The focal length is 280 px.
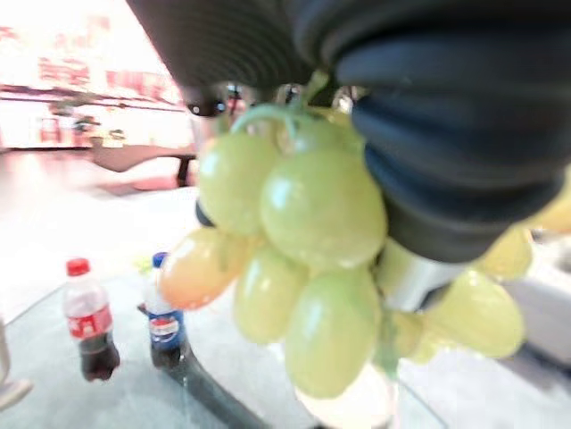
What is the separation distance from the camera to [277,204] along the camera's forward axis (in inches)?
2.64

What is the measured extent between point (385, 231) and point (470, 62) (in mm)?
37

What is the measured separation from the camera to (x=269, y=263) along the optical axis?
0.08 m

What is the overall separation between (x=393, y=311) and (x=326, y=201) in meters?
0.06

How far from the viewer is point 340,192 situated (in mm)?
62

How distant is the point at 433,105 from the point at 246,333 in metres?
0.08

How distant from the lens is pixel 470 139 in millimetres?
62

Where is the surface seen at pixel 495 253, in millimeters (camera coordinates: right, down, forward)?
(72, 8, 98)

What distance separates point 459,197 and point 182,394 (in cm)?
52.9

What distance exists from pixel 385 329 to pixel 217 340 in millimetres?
536

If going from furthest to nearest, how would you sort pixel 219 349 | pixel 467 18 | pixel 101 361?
pixel 219 349 > pixel 101 361 > pixel 467 18

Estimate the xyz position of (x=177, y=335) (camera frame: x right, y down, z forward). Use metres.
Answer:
(-0.208, 0.189, 0.498)

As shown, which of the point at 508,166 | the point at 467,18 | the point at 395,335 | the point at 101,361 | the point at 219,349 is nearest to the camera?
the point at 467,18

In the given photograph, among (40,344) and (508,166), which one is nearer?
(508,166)

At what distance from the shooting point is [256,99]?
9.3 centimetres

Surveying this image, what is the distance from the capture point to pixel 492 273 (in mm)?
100

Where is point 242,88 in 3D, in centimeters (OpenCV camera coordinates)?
(-1.5, -4.4, 8.5)

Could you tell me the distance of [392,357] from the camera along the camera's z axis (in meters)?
0.10

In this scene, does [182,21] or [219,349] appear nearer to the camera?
[182,21]

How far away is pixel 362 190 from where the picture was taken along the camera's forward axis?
0.06 meters

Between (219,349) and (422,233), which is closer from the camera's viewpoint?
(422,233)

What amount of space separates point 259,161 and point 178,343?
52.3 centimetres

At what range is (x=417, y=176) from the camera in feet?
0.24
